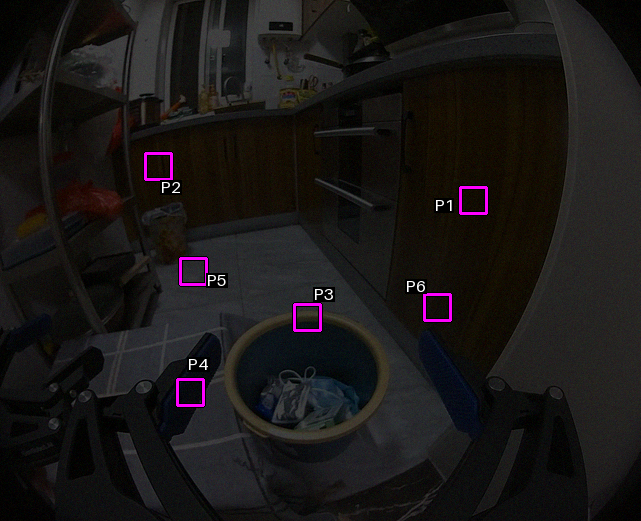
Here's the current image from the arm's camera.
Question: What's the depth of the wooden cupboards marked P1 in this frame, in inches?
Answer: ~14.4 in

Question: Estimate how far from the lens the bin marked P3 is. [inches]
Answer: ~18.1 in

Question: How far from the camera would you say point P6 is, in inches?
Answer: ~20.1 in

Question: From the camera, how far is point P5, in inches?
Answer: ~44.7 in

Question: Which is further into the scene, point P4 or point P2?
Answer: point P2

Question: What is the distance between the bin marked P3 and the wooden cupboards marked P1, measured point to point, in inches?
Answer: ~14.8 in

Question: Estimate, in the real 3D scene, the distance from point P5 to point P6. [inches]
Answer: ~43.7 in

